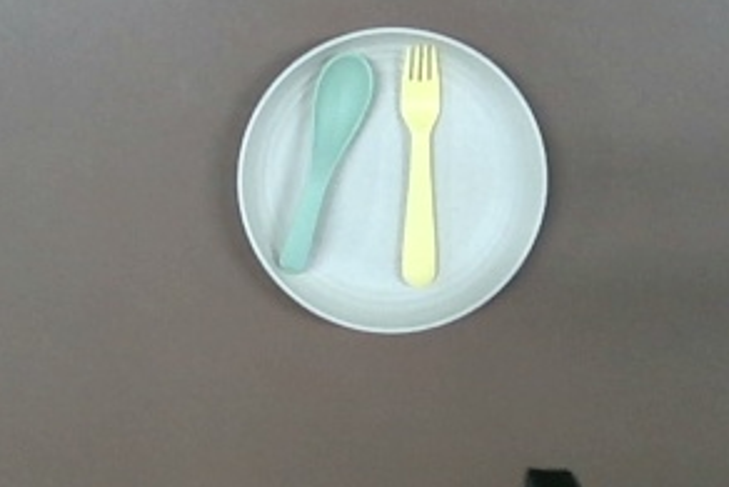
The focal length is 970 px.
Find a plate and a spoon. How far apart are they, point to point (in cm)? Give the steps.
Plate: pixel (488, 136), depth ~ 64.3 cm
Spoon: pixel (345, 86), depth ~ 63.8 cm
Difference across the image ~ 10.0 cm
Depth difference = 64.3 - 63.8 = 0.5 cm
Straight-line distance = sqrt(difference across the image**2 + depth difference**2) = sqrt(10.0**2 + 0.5**2) = 10.0 cm
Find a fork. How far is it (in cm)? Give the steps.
Location: (423, 78)
Edges: (420, 43), (420, 285)
Apparent size = 285 - 43 = 242 px
Real size ~ 16.1 cm
Depth = focal length * real size / apparent size = 970 * 16.1 / 242 = 64.5 cm
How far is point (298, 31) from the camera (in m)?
0.641
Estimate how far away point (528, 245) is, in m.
0.633
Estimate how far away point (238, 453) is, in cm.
67.5
